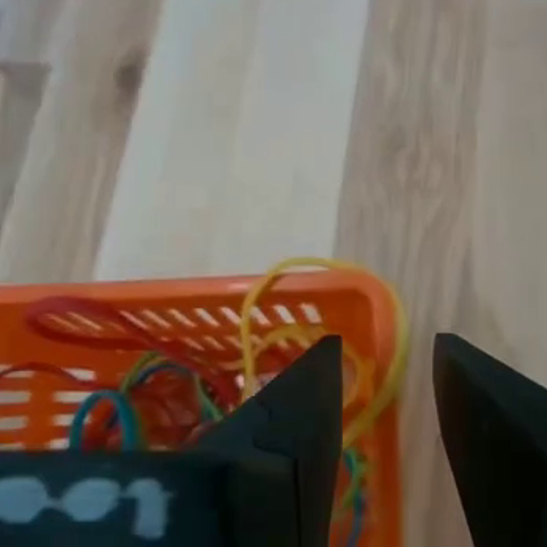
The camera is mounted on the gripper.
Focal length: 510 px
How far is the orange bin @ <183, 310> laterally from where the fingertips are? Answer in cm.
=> Roughly 5.1 cm to the left for the orange bin @ <183, 310>.
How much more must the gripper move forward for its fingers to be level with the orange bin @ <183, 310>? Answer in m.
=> Approximately 0.021 m.
